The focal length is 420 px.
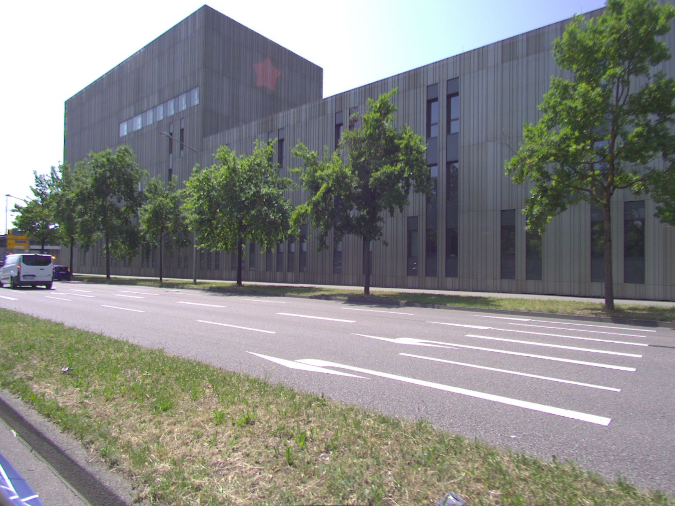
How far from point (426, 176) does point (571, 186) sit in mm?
6273

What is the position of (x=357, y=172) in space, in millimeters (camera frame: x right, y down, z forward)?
(913, -3659, 19633)

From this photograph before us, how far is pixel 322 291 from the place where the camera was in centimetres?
2533

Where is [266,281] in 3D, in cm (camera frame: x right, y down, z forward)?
(-594, 232, 3505)

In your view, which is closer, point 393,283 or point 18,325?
point 18,325

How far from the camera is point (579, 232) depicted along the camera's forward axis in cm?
2054

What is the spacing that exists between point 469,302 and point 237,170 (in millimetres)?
15755

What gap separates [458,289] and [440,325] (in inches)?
550

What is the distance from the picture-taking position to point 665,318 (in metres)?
12.0

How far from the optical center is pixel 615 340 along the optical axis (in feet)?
29.5

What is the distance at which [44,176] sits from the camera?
144 feet

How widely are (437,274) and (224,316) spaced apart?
1610 centimetres

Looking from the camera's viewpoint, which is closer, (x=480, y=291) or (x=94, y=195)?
(x=480, y=291)

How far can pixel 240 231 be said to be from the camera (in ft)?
85.0

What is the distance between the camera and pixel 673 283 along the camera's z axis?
18317 mm

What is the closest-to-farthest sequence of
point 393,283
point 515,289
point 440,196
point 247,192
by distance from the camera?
point 515,289 → point 247,192 → point 393,283 → point 440,196

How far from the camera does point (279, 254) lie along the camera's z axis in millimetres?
34333

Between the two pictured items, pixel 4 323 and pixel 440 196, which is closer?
pixel 4 323

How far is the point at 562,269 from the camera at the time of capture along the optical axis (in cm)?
2098

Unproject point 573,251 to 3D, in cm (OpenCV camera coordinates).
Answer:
(1148, -9, 2072)

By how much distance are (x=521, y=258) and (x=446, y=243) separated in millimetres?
4293

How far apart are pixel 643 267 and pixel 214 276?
32831mm

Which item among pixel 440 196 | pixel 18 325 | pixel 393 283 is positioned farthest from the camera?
pixel 440 196
